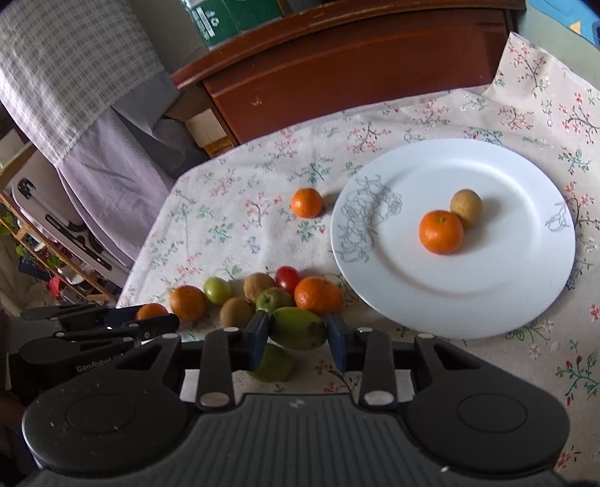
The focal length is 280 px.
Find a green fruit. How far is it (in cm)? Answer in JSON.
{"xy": [296, 328], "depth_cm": 13.7}
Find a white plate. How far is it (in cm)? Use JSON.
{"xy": [511, 266], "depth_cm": 15.2}
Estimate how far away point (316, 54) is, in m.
0.283
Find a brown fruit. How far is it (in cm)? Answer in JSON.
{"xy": [259, 281], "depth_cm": 21.2}
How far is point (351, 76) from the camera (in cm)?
30.4
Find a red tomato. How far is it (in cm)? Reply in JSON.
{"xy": [288, 278], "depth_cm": 21.1}
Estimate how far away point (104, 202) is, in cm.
53.5
